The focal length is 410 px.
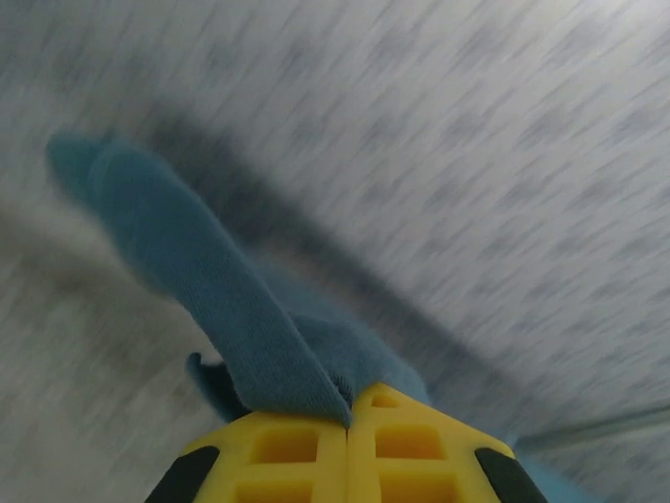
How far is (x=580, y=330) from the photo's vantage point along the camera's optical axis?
0.65 metres

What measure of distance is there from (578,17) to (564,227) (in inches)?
9.84

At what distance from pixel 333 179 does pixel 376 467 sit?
46.4 cm

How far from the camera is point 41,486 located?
17.28 inches

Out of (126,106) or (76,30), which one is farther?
(126,106)

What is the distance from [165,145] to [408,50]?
302mm

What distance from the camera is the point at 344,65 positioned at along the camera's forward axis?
411mm

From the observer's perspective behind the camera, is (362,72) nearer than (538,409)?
Yes

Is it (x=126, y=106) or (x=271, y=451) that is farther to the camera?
(x=126, y=106)

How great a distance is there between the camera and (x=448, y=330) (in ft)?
2.25

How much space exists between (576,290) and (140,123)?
0.62m

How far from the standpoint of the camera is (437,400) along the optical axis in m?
0.85

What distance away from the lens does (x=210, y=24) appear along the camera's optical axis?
0.40 m

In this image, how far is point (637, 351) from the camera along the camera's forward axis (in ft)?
2.21

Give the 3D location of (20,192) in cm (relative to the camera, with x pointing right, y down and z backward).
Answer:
(-44.5, -8.3, -56.5)

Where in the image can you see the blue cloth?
[209, 288]

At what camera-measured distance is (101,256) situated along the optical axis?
0.61 m

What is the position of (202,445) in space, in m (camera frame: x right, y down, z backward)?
(-0.021, 0.030, -0.064)
